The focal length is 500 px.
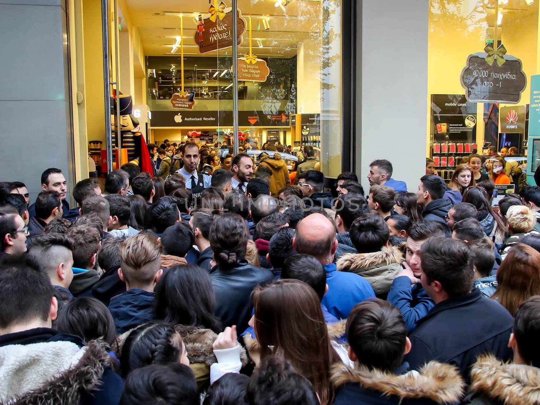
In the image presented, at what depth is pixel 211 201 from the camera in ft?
16.8

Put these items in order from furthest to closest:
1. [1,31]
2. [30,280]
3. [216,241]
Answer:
[1,31] > [216,241] > [30,280]

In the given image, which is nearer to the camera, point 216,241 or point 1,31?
point 216,241

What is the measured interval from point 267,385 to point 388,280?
172 centimetres

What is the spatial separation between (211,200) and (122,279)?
221cm

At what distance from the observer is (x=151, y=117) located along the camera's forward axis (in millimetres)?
20601

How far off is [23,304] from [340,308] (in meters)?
1.58

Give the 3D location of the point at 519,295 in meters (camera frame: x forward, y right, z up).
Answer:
(2.61, 1.30, -0.48)

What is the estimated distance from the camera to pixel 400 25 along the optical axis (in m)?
7.11

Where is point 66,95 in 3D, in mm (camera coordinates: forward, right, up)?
(6707, -2711, 1420)

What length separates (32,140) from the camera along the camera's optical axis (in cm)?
656

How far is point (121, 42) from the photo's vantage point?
45.4 ft

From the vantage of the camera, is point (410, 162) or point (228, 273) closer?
point (228, 273)

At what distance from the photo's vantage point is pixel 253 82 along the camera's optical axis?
8.54m

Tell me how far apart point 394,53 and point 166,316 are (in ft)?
19.2

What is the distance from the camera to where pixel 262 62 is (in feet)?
28.1

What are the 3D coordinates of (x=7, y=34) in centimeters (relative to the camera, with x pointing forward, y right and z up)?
(641, -334, 214)

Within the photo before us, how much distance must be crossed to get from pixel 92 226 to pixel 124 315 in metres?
1.19

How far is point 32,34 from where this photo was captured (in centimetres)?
649

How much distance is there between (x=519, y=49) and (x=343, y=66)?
10.7ft

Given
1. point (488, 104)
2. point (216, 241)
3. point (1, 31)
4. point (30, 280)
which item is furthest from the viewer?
point (488, 104)

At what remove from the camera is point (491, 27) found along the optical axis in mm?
8315

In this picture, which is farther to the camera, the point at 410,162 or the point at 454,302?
the point at 410,162
